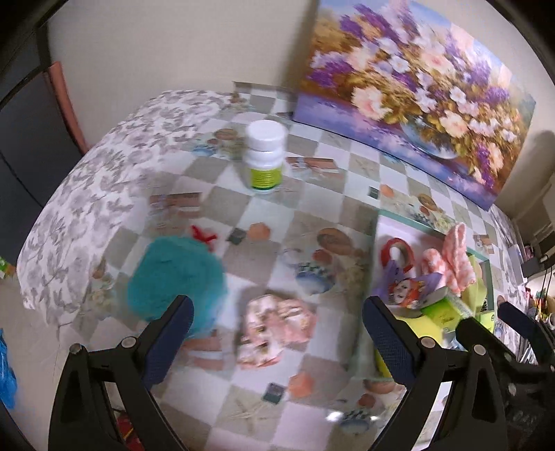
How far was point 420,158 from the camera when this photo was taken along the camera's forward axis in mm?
373

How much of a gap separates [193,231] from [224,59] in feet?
1.66

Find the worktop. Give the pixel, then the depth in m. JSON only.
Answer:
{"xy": [312, 409], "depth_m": 0.179}

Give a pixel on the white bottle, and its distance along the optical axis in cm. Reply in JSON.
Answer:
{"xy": [264, 160], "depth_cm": 25.3}

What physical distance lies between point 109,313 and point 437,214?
0.57m

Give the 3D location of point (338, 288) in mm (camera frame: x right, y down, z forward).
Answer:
(78, 63, 254)

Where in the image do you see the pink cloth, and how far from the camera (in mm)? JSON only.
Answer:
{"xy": [274, 326], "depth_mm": 199}

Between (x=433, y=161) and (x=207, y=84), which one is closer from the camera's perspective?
(x=433, y=161)

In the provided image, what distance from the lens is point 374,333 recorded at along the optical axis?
0.303ft

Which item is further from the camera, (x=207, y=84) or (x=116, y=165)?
(x=207, y=84)

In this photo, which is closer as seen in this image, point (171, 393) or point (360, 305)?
point (171, 393)

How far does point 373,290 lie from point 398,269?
0.04 metres

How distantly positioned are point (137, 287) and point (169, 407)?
15.2 cm

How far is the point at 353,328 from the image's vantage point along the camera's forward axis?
0.755 feet

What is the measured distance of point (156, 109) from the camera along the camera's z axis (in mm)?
443

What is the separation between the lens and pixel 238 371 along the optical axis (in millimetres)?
198

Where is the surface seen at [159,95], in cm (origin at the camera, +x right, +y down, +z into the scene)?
(-37.7, -46.0, 49.2)

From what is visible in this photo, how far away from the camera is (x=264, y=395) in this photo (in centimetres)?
18.6

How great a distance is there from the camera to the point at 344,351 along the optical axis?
0.22m

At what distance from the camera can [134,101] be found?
0.57 metres
